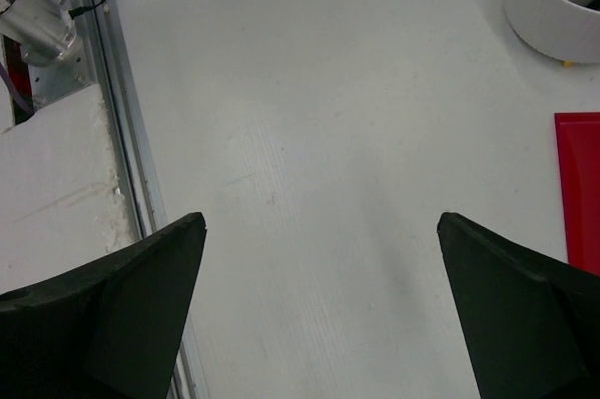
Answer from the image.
1. Tell me the sideways distance I'd have to cover to line up with the red folder.
right: 24.5 cm
2. lateral offset of the pen cup at pixel 566,31 from the gripper fingers?
right: 20.0 cm
3. In the direction the gripper is pointing, how far off is the red folder?
approximately 15.8 cm
4. The pen cup at pixel 566,31: still ahead of the fingertips after they advance 30 cm in the direction they face? True or false?
false
